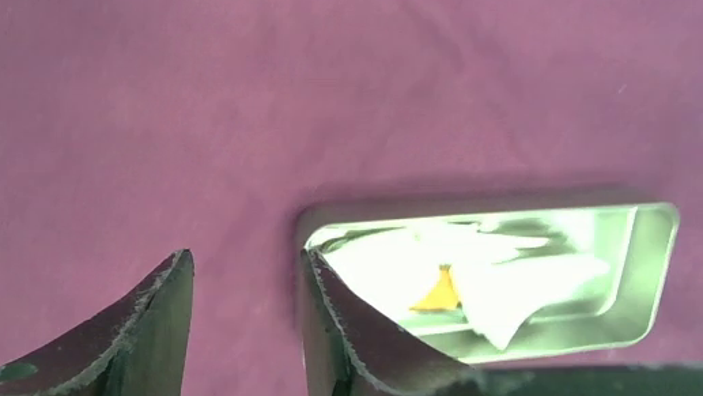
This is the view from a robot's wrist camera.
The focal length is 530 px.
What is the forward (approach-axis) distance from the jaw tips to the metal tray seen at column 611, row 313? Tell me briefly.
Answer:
Estimated 6.3 cm.
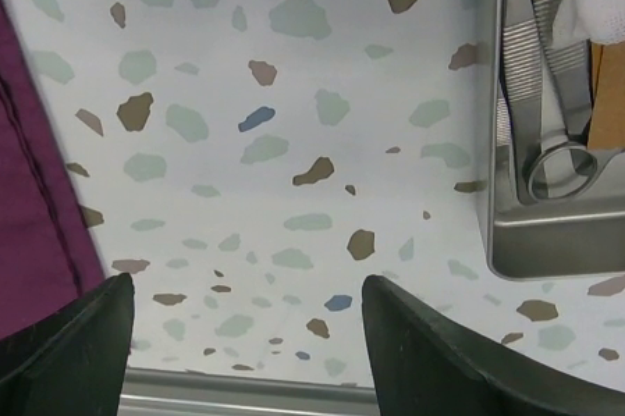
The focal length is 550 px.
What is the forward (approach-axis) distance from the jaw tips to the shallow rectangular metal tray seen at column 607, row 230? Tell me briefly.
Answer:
Estimated 5.3 cm.
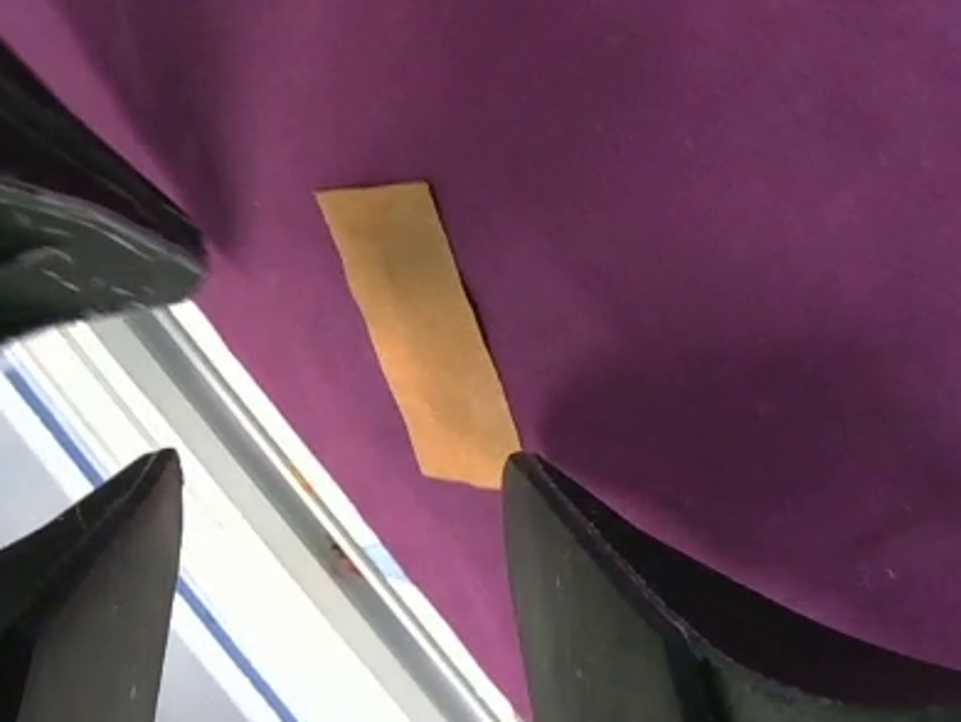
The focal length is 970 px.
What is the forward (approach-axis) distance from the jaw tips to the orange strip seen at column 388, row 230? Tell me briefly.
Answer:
Estimated 3.0 cm.
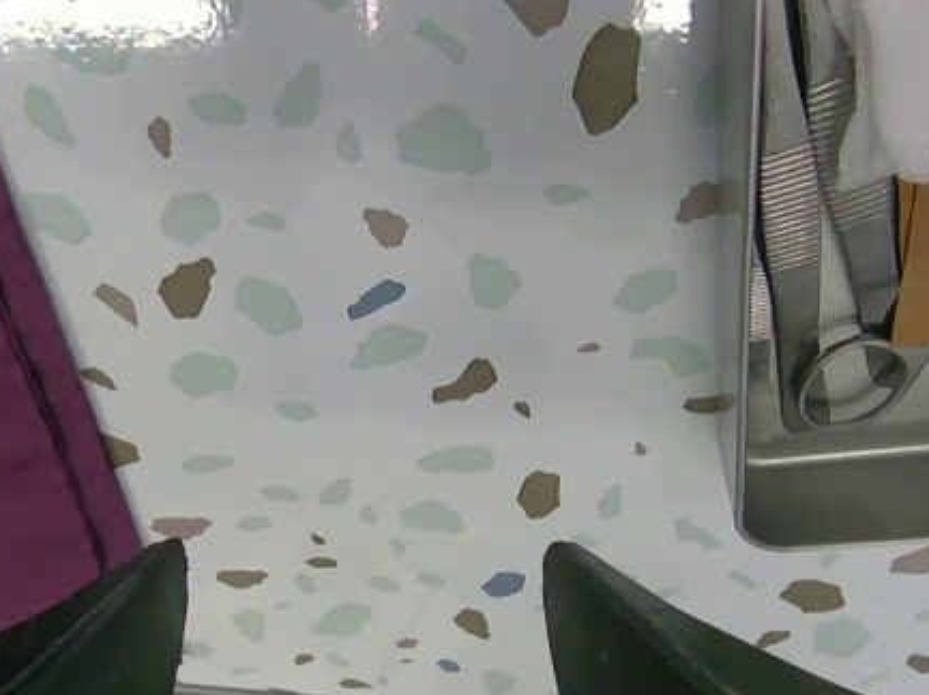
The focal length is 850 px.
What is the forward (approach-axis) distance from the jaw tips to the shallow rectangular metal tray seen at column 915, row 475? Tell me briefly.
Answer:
Estimated 5.1 cm.
